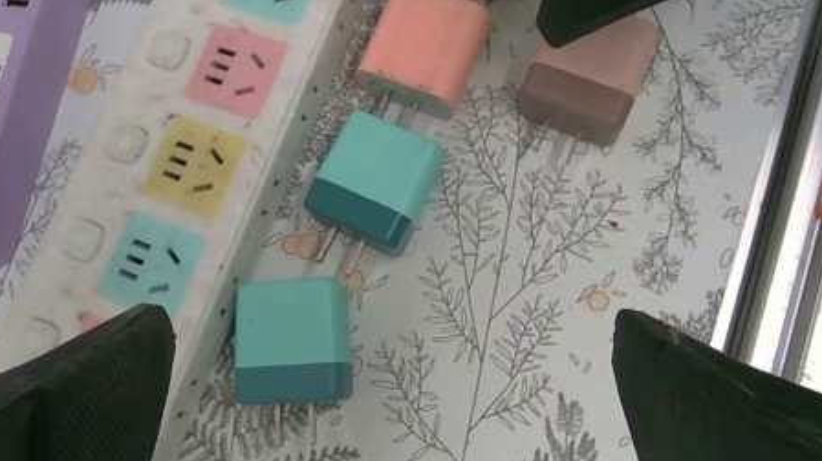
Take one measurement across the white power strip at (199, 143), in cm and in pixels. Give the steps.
Actual size ≈ 7.7 cm
Opposite edges: (109, 106), (279, 177)
Size in pixels = √((279 - 109)² + (177 - 106)²) = 184 px
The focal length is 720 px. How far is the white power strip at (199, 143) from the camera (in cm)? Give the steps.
Distance from the camera = focal length × actual size / size in pixels = 720 × 7.7 / 184 = 30.1 cm
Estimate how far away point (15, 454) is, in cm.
8.9
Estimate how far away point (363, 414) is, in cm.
28.2
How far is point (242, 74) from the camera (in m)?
0.285
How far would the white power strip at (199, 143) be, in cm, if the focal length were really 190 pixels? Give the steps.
Distance from the camera = focal length × actual size / size in pixels = 190 × 7.7 / 184 = 8.0 cm
